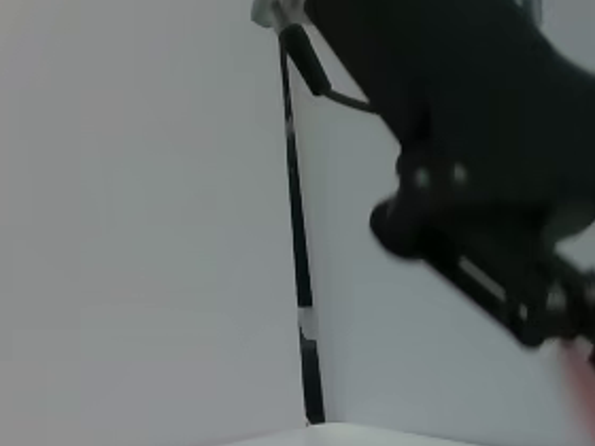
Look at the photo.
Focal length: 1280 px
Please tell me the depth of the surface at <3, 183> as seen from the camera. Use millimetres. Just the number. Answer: 887
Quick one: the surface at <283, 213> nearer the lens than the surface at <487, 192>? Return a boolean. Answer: false
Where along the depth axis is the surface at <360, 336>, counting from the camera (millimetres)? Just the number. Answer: 972
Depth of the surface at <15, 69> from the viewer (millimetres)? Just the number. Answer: 890
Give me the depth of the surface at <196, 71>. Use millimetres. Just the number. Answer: 959
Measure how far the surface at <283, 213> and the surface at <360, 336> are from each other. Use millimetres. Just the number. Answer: 113
